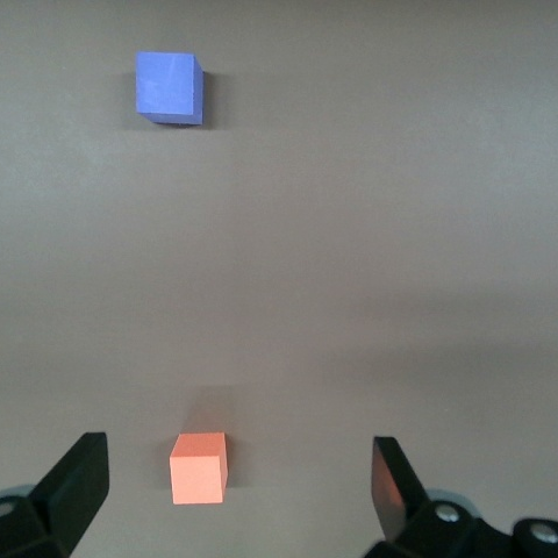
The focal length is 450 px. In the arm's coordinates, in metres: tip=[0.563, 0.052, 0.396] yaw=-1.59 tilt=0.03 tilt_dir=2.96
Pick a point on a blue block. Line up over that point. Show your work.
Blue block: at (169, 76)
Where the gripper would land: (263, 282)
Error right in the image: about -0.093 m
Error up in the image: about 0.224 m
Image right, in the arm's axes = (cos(yaw), sin(yaw)) = (cos(-1.59), sin(-1.59)) = (-0.019, -1.000)
Image up, in the arm's axes = (-sin(yaw), cos(yaw)) = (1.000, -0.019)
Move = error right * image right + error up * image up = -0.093 * (-0.019, -1.000) + 0.224 * (1.000, -0.019) = (0.226, 0.089) m
Goal = tip + move = (0.563, 0.052) + (0.226, 0.089) = (0.789, 0.141) m
Distance to move = sqrt(0.226^2 + 0.089^2) = 0.243 m
Lined up before moving (within 0.02 m)? 0.243 >= 0.02, so no
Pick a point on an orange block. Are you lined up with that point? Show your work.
Orange block: at (199, 453)
Where the gripper would land: (263, 282)
Error right in the image: about -0.079 m
Error up in the image: about -0.206 m
Image right, in the arm's axes = (cos(yaw), sin(yaw)) = (cos(-1.59), sin(-1.59)) = (-0.019, -1.000)
Image up, in the arm's axes = (-sin(yaw), cos(yaw)) = (1.000, -0.019)
Move = error right * image right + error up * image up = -0.079 * (-0.019, -1.000) + (-0.206) * (1.000, -0.019) = (-0.204, 0.083) m
Goal = tip + move = (0.563, 0.052) + (-0.204, 0.083) = (0.359, 0.135) m
Distance to move = sqrt((-0.204)^2 + 0.083^2) = 0.220 m
Lined up (within 0.02 m)? 0.220 >= 0.02, so no
